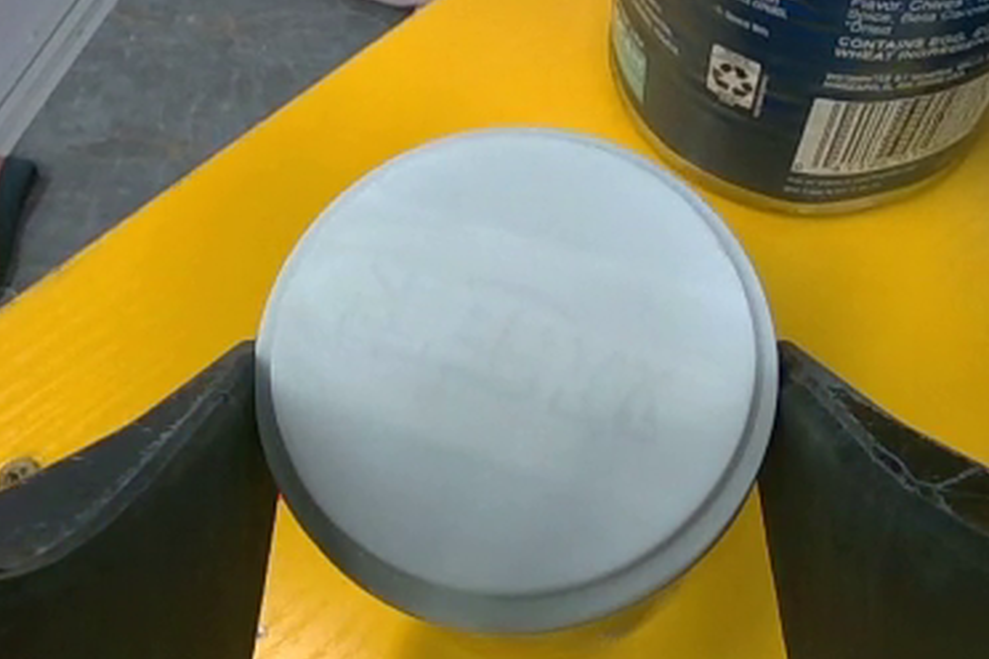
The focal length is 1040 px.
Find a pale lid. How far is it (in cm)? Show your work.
Position in the image: (517, 373)
Edge pixels: (256, 381), (774, 381)
Apparent span = 774 − 256 = 518 px
True span ≈ 6.4 cm
Depth = focal length × true span ÷ apparent span = 1040 × 6.4 ÷ 518 = 12.8 cm
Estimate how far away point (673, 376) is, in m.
0.12
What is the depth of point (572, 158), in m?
0.14
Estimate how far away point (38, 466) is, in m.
0.20
